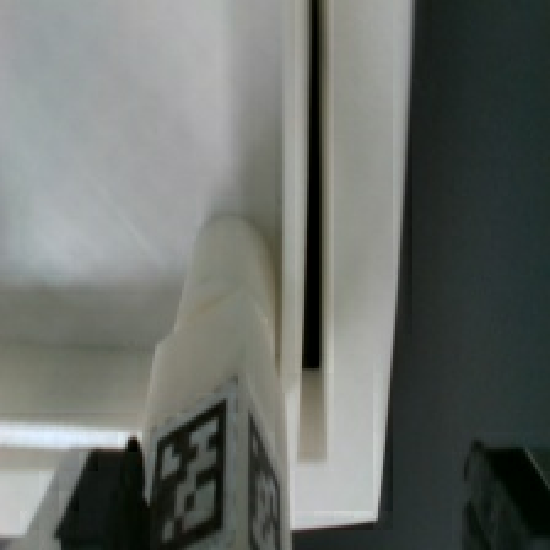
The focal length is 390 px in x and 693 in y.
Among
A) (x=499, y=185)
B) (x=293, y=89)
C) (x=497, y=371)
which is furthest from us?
(x=497, y=371)

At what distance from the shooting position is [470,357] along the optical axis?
0.519 feet

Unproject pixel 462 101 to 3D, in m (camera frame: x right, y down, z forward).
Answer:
(0.061, -0.031, 0.129)

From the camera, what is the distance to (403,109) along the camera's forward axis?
10.0 cm

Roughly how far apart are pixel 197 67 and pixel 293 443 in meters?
0.08

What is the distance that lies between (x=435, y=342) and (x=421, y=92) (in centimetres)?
5.9

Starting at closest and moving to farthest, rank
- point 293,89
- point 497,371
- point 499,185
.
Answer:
point 293,89 < point 499,185 < point 497,371

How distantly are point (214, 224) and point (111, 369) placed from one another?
5.3 cm

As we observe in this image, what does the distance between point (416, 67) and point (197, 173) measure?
7.4 cm

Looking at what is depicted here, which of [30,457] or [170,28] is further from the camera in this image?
[30,457]

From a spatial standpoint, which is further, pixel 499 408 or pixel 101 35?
pixel 499 408

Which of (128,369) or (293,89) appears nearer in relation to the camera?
(293,89)

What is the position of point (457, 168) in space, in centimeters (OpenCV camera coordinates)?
(6.2, -2.0, 13.5)

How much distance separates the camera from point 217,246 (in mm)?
104

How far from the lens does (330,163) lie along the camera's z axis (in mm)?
105

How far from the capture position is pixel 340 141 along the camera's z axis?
10.3cm

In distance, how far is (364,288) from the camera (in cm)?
11.6

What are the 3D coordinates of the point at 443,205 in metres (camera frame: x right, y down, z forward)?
(0.059, -0.013, 0.139)

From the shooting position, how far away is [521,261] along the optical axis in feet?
0.48

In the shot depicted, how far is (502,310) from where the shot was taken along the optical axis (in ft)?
0.50

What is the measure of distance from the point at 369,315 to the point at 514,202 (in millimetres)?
63

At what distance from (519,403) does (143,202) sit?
0.16 meters

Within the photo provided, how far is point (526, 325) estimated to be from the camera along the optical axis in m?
0.15
